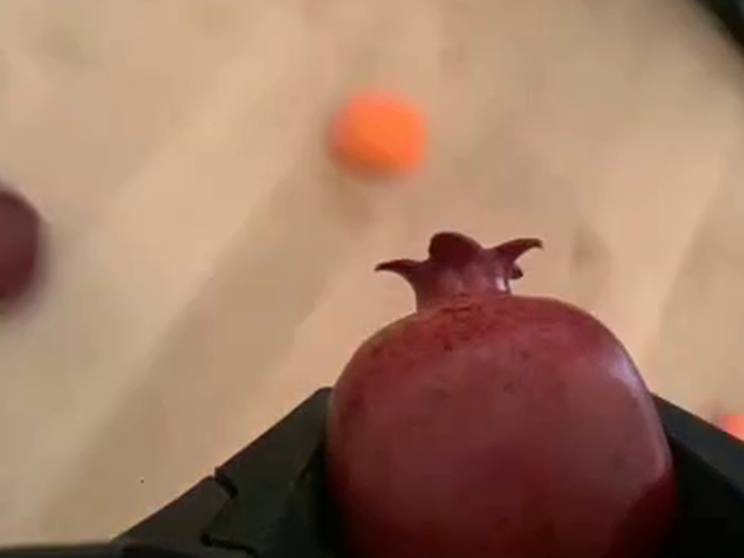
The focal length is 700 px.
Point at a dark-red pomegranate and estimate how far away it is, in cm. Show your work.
Position in the image: (500, 479)
Opposite edges: (326, 451), (667, 451)
Span in the image = 667 - 326 = 341 px
True span ≈ 4.0 cm
Depth = focal length * true span / span in the image = 700 * 4.0 / 341 = 8.2 cm
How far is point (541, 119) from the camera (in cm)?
40.4
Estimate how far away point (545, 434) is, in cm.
7.6
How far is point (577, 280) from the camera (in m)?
0.404
